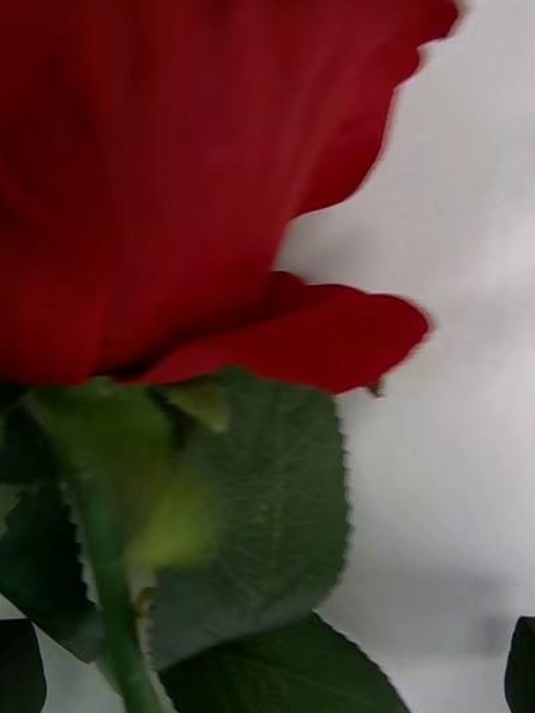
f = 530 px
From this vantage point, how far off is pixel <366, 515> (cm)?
It's 10.6 centimeters away.

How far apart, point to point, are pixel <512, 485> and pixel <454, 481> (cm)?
Just about 1.1 centimeters.

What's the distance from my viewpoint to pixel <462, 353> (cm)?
Somewhere near 9.7 centimeters.

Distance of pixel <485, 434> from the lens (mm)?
Estimated at 98 millimeters.

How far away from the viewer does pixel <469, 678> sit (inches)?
Roughly 4.3 inches.

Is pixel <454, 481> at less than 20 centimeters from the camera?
Yes.

